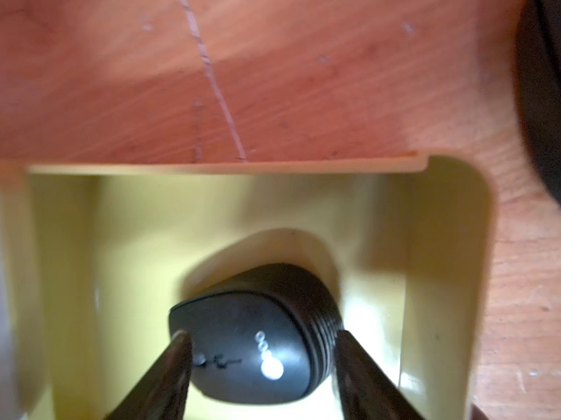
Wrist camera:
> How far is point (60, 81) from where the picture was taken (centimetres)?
15.8
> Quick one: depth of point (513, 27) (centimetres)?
10.2
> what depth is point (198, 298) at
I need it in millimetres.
124
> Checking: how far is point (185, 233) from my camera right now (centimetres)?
14.7
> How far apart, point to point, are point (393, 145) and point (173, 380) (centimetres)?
12.5
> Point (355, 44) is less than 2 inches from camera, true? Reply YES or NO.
NO
